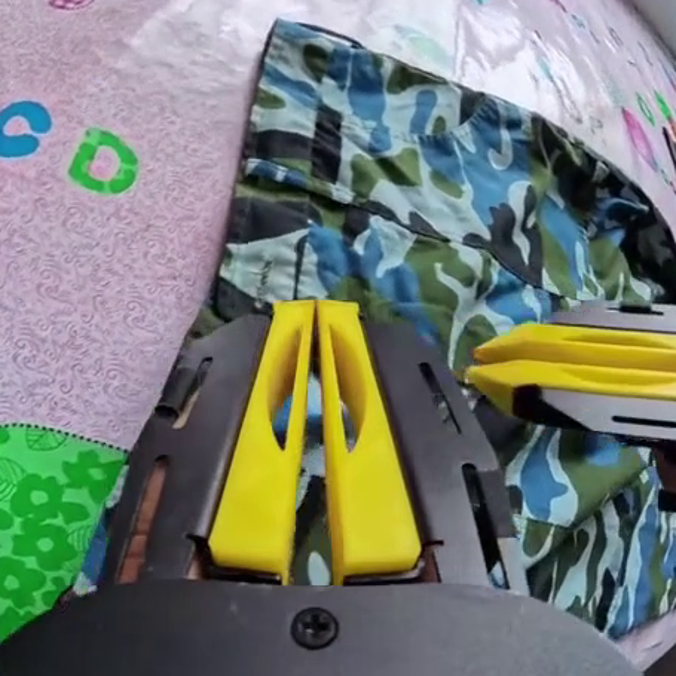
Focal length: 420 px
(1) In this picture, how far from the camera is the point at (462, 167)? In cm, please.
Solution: It's roughly 30.5 cm from the lens.
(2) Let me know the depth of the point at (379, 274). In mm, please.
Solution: 242 mm.
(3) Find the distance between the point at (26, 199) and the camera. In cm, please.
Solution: Around 16.6 cm.
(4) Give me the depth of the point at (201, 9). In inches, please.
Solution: 9.1 in or so.
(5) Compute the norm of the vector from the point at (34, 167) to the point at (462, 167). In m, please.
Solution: ~0.294 m
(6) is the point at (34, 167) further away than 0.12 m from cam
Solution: Yep
